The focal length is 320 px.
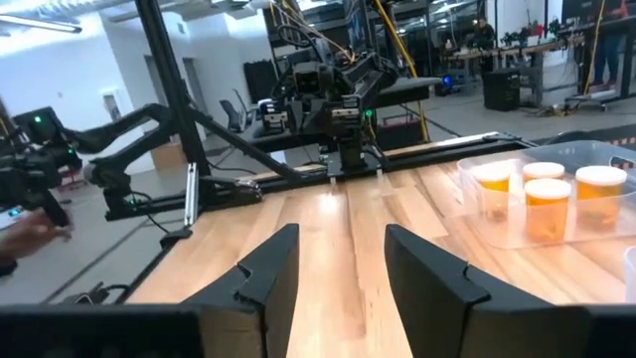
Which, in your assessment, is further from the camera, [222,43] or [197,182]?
[222,43]

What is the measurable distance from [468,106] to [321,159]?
4.512m

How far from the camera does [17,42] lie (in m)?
3.774

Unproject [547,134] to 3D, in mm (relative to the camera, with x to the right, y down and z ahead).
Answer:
(2088, -416, 2910)

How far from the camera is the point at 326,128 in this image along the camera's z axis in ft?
1.928

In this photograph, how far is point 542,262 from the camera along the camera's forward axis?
361mm

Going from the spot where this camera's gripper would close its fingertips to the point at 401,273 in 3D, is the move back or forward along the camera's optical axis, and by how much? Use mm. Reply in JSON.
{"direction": "back", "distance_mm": 19}

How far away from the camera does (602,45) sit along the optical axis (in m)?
3.435

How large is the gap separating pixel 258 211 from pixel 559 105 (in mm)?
4110

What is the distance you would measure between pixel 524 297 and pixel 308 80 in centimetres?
55.8

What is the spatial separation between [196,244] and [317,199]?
0.823 feet

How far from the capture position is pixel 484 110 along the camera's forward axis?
4222 mm

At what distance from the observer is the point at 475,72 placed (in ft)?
15.343

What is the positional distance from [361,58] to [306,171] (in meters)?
0.321

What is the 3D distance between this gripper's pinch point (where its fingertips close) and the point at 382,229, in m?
0.411

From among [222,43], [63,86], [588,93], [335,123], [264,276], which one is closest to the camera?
[264,276]

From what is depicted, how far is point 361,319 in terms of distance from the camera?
0.335 metres

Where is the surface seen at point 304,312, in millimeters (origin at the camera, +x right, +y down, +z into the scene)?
(-14, 149, 364)

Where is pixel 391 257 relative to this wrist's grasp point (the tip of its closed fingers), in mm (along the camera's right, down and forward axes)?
(12, 5, -10)

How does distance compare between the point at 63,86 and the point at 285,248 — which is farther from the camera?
the point at 63,86

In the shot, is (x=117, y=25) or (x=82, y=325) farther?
(x=117, y=25)

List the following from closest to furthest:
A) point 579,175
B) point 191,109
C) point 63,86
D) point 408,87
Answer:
point 579,175 < point 191,109 < point 408,87 < point 63,86

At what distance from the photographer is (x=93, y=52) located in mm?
3990

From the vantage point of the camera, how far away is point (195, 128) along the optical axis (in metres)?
0.723

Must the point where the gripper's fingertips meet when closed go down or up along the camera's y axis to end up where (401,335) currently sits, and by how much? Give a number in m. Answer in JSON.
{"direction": "down", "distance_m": 0.129}

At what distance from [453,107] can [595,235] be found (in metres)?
4.857

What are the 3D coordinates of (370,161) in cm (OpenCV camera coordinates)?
(12.5, -4.5, 76.6)
